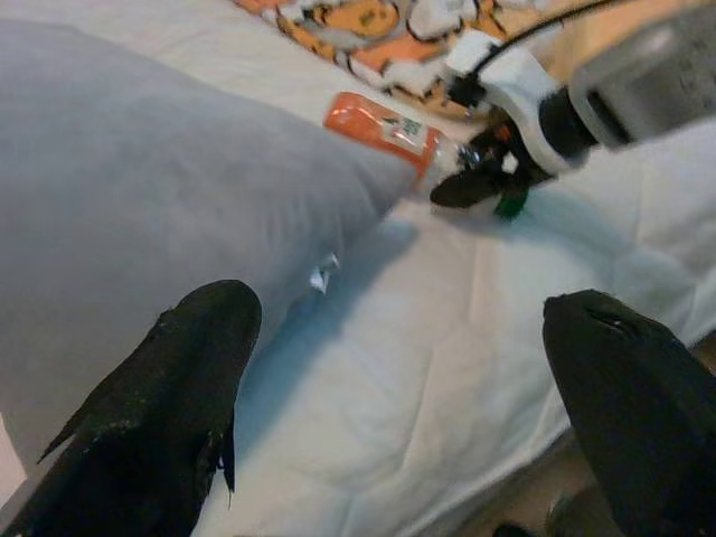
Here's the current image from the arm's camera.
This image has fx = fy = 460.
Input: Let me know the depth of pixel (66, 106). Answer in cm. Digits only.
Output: 24.5
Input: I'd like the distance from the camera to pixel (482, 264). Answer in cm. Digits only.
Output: 35.8
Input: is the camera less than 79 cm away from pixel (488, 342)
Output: yep
